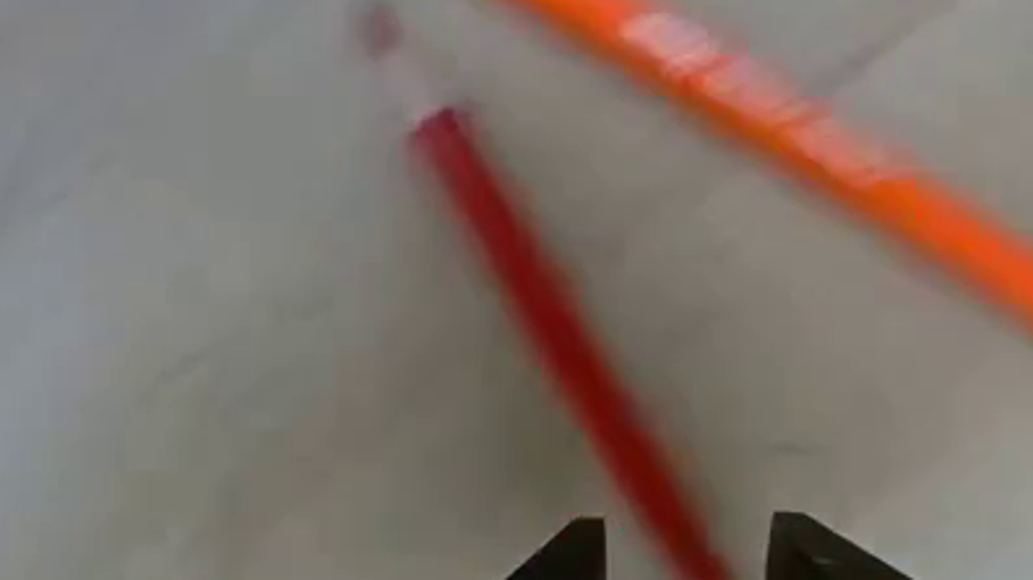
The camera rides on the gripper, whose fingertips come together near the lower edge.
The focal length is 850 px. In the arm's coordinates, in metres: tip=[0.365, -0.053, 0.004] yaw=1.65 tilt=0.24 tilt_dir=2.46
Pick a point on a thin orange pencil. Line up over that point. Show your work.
Thin orange pencil: at (927, 217)
Where the gripper would land: (648, 527)
Offset right in the picture ~ 0.039 m
Offset up in the picture ~ 0.044 m
Picture right, in the arm's axes = (cos(yaw), sin(yaw)) = (cos(1.65), sin(1.65)) = (-0.079, 0.997)
Picture up, in the arm's axes = (-sin(yaw), cos(yaw)) = (-0.997, -0.079)
Move = offset right * picture right + offset up * picture up = 0.039 * (-0.079, 0.997) + 0.044 * (-0.997, -0.079) = (-0.047, 0.035) m
Target = tip + move = (0.365, -0.053) + (-0.047, 0.035) = (0.318, -0.018) m
Distance to move = sqrt((-0.047)**2 + 0.035**2) = 0.059 m
Already lined up (within 0.02 m)? 0.059 >= 0.02, so no
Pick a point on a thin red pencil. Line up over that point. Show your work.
Thin red pencil: at (581, 396)
Where the gripper would land: (648, 527)
Offset right in the picture ~ -0.009 m
Offset up in the picture ~ 0.020 m
Picture right, in the arm's axes = (cos(yaw), sin(yaw)) = (cos(1.65), sin(1.65)) = (-0.079, 0.997)
Picture up, in the arm's axes = (-sin(yaw), cos(yaw)) = (-0.997, -0.079)
Move = offset right * picture right + offset up * picture up = -0.009 * (-0.079, 0.997) + 0.020 * (-0.997, -0.079) = (-0.019, -0.011) m
Target = tip + move = (0.365, -0.053) + (-0.019, -0.011) = (0.346, -0.064) m
Distance to move = sqrt((-0.019)**2 + (-0.011)**2) = 0.022 m
Already lined up (within 0.02 m)? 0.022 >= 0.02, so no
